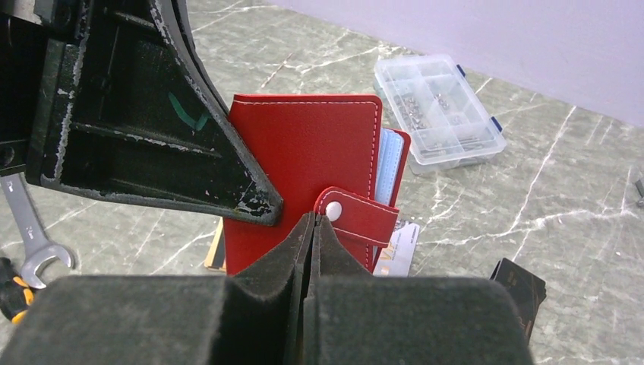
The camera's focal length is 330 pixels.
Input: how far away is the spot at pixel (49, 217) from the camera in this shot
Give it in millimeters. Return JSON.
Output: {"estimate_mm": 397}
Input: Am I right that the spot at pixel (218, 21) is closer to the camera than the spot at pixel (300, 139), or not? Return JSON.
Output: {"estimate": false}
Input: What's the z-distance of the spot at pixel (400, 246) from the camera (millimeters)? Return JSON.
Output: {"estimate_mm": 405}
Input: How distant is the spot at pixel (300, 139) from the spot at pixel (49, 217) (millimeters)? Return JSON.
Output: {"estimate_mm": 419}
